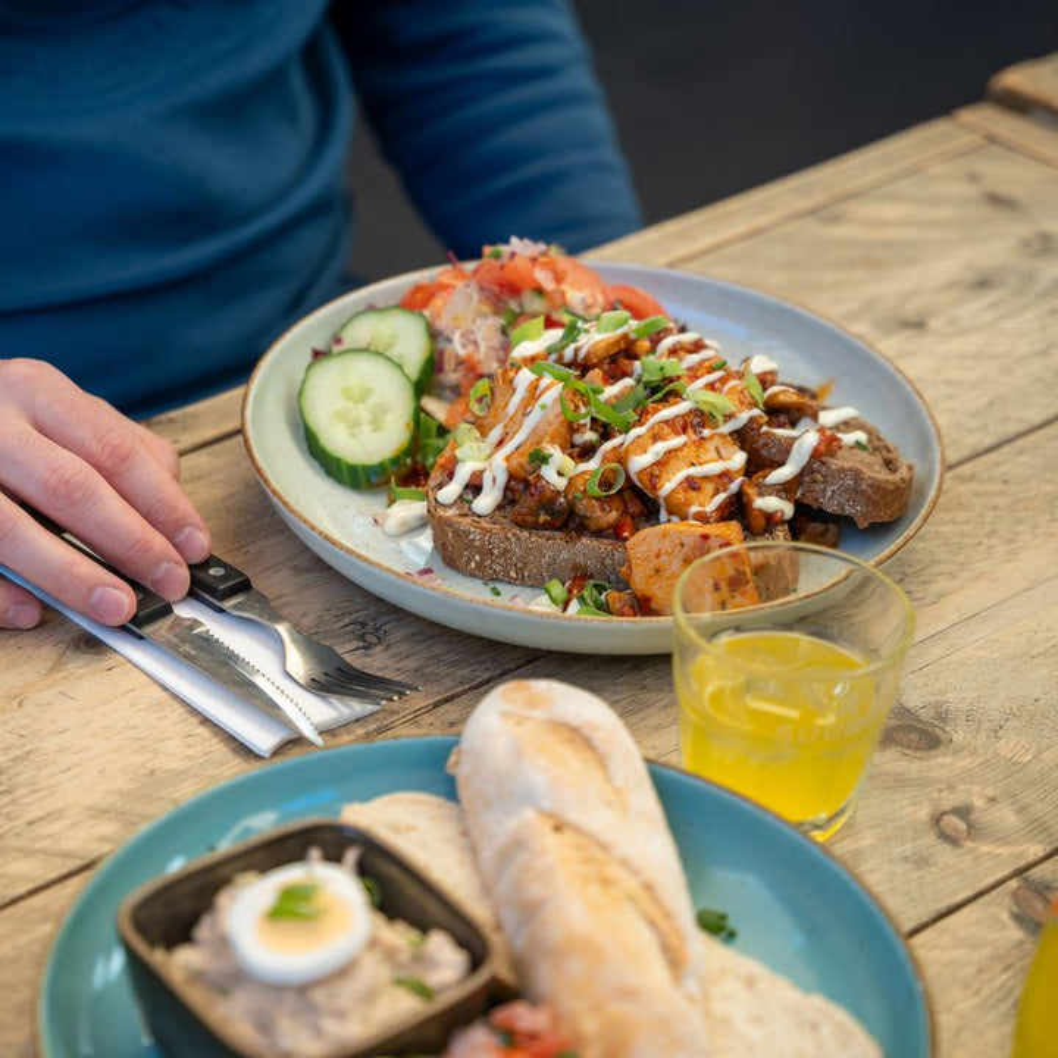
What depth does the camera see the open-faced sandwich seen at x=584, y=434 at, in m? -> 0.795
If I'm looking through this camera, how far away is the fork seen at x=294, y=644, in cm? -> 73.8
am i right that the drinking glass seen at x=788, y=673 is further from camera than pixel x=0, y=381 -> no
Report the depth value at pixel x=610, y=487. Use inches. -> 30.9
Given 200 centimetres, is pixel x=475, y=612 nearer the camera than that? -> yes
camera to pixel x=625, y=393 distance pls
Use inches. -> 31.5
